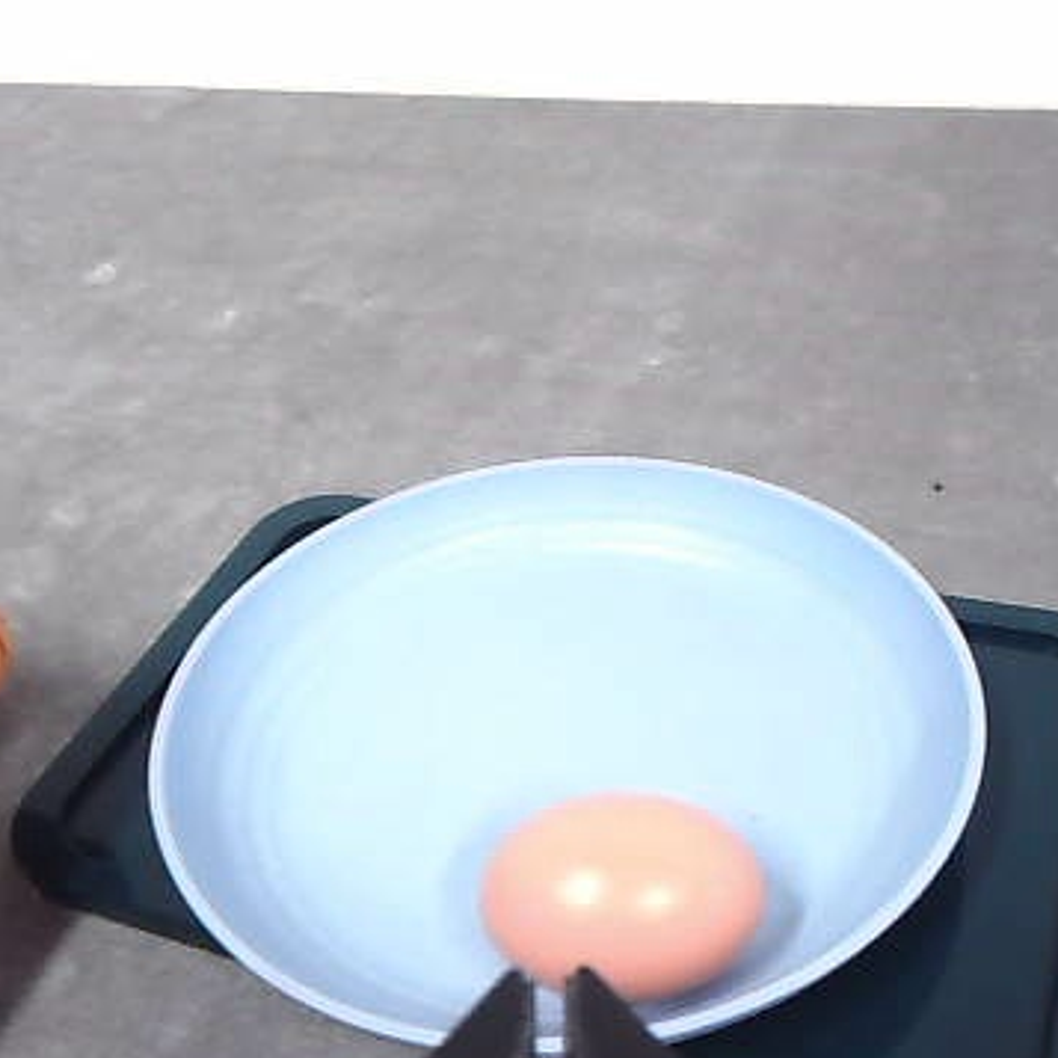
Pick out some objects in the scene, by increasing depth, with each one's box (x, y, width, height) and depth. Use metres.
1. pink oval object: [480, 794, 285, 205], 0.267 m
2. light blue plate: [148, 459, 836, 584], 0.350 m

